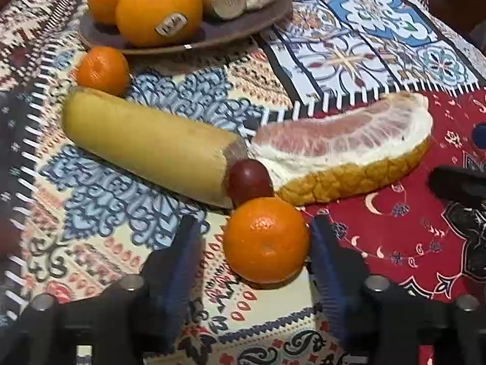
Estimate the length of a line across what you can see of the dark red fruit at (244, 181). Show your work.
True size ~ 1.9 cm
Opposite edges: (226, 187), (268, 174)
Apparent size = sqrt((268 - 226)**2 + (187 - 174)**2) = 44 px
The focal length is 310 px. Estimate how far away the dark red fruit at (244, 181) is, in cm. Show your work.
Distance from the camera = focal length * true size / apparent size = 310 * 1.9 / 44 = 13.4 cm
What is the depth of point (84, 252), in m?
0.118
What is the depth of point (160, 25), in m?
0.184
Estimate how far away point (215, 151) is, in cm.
13.0
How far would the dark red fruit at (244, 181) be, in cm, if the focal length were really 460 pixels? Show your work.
Distance from the camera = focal length * true size / apparent size = 460 * 1.9 / 44 = 19.9 cm
